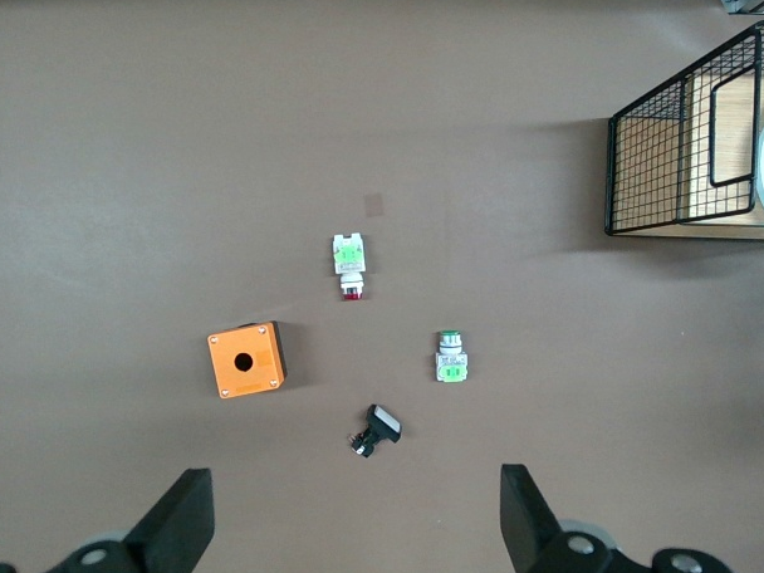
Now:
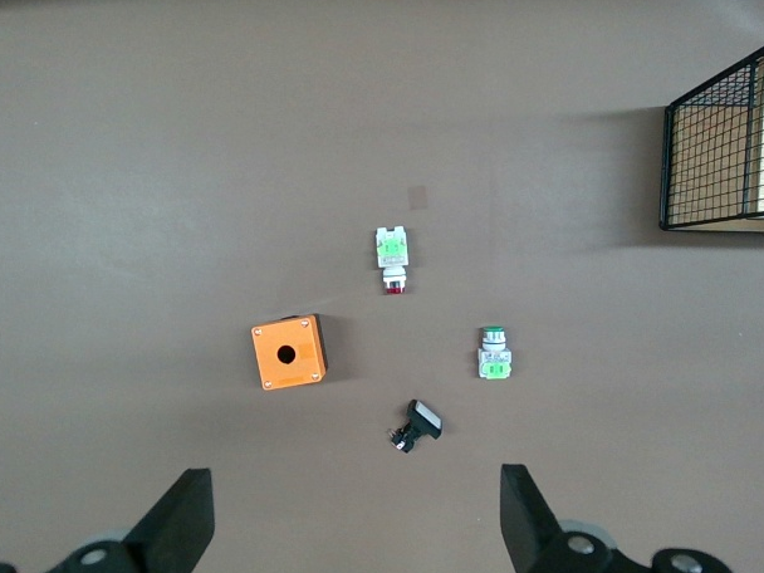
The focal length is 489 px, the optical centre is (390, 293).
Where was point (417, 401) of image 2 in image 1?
[376, 406]
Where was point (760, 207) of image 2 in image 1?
[691, 214]
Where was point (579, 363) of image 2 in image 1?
[533, 365]
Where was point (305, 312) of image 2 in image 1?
[263, 319]
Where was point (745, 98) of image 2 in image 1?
[677, 112]
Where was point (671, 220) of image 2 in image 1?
[615, 226]
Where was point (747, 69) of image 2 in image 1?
[678, 85]
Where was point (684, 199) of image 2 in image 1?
[626, 205]
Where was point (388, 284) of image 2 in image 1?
[346, 290]
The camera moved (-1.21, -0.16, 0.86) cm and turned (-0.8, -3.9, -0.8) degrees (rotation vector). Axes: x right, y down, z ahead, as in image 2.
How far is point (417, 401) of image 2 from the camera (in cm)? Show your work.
Match in image 1: (376, 406)
Lens distortion: small
Corrected for the turn = (376, 406) rotated by (0.8, 3.9, 0.8) degrees = (408, 399)
Shift in x = 408 - 417 = -9 px, too small to triangulate
Depth ≈ 63.3 cm
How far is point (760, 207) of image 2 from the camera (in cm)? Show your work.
Match in image 1: (691, 214)
Lens distortion: small
Corrected for the turn = (691, 214) rotated by (0.8, 3.9, 0.8) degrees = (741, 208)
Shift in x = 741 - 760 = -19 px
Pixels from centre = 741 - 390 = 351 px
Depth = (focal length · move right - pixels from centre · move ahead) / shift = (489 · (-1.21) - 351 · 0.86) / (-19) = (-591.69 - 301.86) / (-19) = -893.55 / (-19) = 47.0 cm
